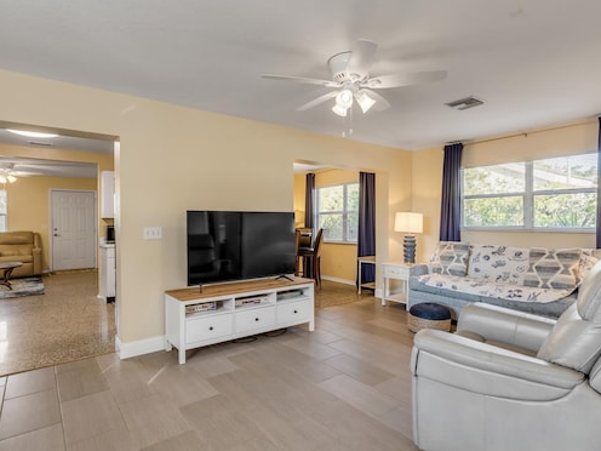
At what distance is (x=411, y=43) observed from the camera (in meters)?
2.27

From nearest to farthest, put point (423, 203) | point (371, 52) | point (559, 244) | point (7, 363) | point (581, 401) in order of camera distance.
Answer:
1. point (581, 401)
2. point (371, 52)
3. point (7, 363)
4. point (559, 244)
5. point (423, 203)

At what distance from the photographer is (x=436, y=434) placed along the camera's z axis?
1776 mm

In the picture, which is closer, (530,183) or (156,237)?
(156,237)

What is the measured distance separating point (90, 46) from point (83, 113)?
88 centimetres

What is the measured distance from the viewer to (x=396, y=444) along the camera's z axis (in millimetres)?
1992

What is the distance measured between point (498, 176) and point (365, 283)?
2.90 metres

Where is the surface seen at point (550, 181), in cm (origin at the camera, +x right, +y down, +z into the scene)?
(324, -57, 433)

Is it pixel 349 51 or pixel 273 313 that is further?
pixel 273 313

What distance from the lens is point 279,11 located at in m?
1.97

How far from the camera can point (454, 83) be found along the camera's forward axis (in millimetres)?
2939

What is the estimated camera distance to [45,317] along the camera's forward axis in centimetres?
465

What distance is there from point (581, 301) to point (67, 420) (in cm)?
307

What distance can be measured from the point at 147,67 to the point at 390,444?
312 cm

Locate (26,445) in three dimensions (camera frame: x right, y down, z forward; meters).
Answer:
(-1.58, 1.27, 2.07)

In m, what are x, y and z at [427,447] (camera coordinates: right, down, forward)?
(0.68, 1.18, 1.82)

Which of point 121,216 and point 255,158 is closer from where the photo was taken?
point 121,216

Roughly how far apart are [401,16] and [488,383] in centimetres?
203

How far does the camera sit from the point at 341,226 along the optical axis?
289 inches

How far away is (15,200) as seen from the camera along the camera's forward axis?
8.31 m

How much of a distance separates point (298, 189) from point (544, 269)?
5.53 metres

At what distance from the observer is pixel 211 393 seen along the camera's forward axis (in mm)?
2642

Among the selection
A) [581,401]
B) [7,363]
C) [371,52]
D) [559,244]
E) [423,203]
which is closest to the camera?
[581,401]
